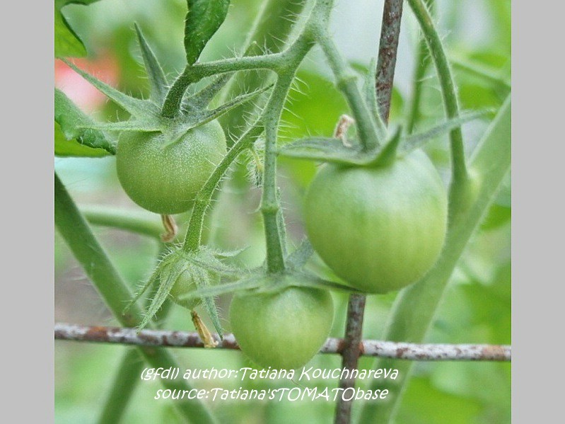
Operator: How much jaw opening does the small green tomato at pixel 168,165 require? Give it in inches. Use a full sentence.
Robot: For the small green tomato at pixel 168,165, the width is 0.9 inches.
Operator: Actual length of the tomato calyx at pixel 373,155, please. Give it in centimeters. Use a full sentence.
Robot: Measured end to end, the tomato calyx at pixel 373,155 is approximately 3.9 centimeters.
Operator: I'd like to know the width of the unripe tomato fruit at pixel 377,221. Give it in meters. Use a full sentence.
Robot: Width-wise, the unripe tomato fruit at pixel 377,221 comes in at 0.026 meters.
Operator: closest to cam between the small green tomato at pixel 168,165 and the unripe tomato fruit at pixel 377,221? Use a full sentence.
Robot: Looking at the small green tomato at pixel 168,165 and the unripe tomato fruit at pixel 377,221, the camera sits closer to the unripe tomato fruit.
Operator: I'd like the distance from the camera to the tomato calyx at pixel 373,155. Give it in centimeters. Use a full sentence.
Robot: Measured from the camera, the tomato calyx at pixel 373,155 is 20.8 centimeters away.
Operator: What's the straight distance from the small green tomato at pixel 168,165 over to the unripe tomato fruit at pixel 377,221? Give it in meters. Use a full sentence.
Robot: The vector from the small green tomato at pixel 168,165 to the unripe tomato fruit at pixel 377,221 has a length of 0.057 meters.
